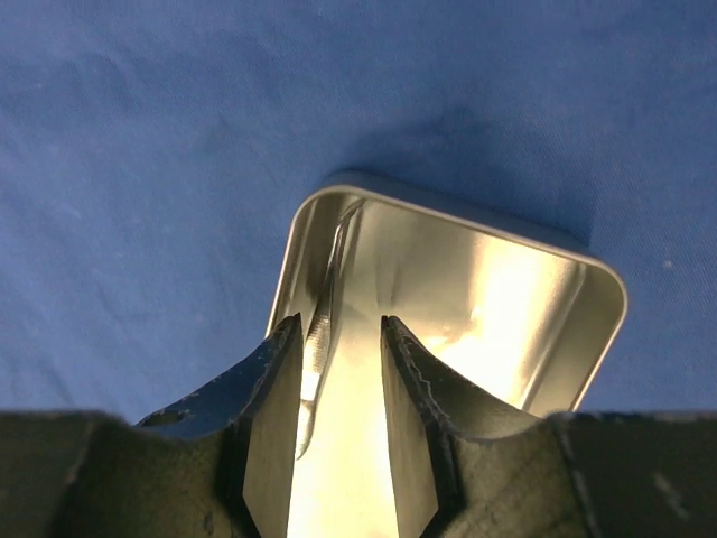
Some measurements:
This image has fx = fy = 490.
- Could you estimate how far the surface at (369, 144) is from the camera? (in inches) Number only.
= 5.5
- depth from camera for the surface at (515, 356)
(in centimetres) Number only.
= 15.6
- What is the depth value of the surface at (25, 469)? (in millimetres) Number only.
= 31
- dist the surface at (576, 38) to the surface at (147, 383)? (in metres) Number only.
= 0.174
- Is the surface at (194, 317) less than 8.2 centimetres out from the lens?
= Nope.
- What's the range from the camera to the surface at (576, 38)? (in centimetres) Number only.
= 12.5
